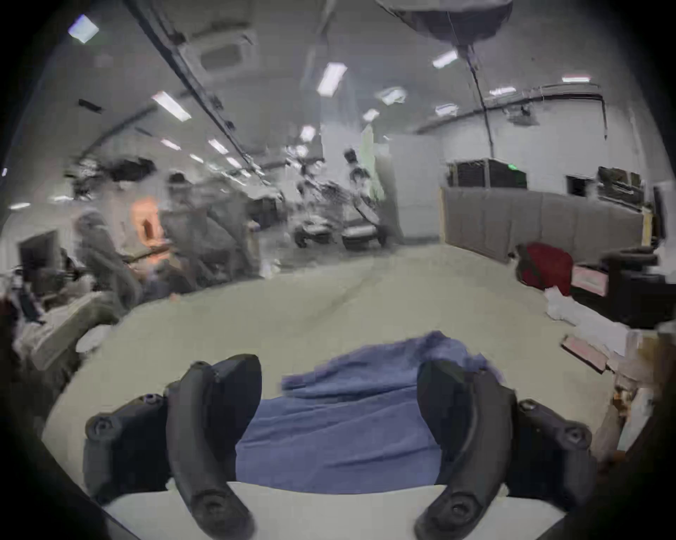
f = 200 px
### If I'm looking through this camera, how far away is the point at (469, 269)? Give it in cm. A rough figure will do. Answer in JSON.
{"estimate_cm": 79}

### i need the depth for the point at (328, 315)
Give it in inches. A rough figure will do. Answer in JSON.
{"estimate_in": 24}

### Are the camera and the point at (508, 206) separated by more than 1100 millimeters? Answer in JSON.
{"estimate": false}

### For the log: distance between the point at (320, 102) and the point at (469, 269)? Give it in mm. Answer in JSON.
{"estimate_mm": 7042}

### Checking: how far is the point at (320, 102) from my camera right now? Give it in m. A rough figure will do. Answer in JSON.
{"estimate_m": 5.03}

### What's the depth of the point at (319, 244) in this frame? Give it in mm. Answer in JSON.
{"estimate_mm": 3667}

